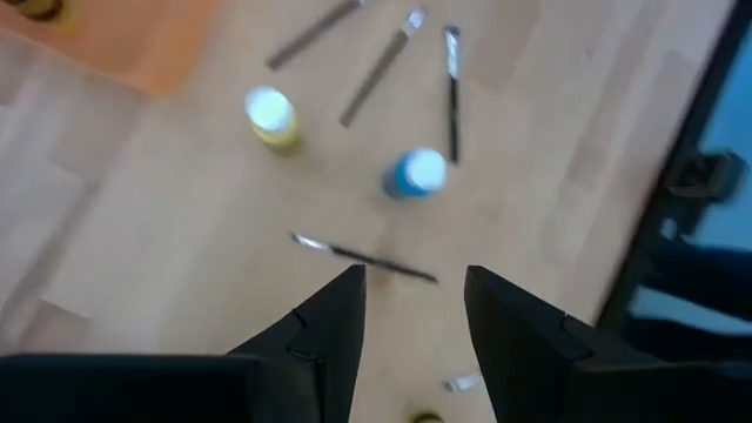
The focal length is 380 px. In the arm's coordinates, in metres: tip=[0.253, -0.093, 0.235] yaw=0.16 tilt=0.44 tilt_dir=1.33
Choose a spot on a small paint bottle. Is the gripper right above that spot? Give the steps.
Small paint bottle: at (270, 111)
Going straight down, the gripper lands at: (344, 249)
Offset right in the image ≈ -0.056 m
Offset up in the image ≈ 0.093 m
Image right, in the arm's axes = (cos(yaw), sin(yaw)) = (cos(0.16), sin(0.16)) = (0.987, 0.159)
Image up, in the arm's axes = (-sin(yaw), cos(yaw)) = (-0.159, 0.987)
Move = offset right × image right + offset up × image up = -0.056 × (0.987, 0.159) + 0.093 × (-0.159, 0.987) = (-0.070, 0.083) m
Target = tip + move = (0.253, -0.093) + (-0.070, 0.083) = (0.183, -0.010) m
Distance to move = √((-0.070)² + 0.083²) = 0.109 m
Lined up (within 0.02 m)? 0.109 ≥ 0.02, so no
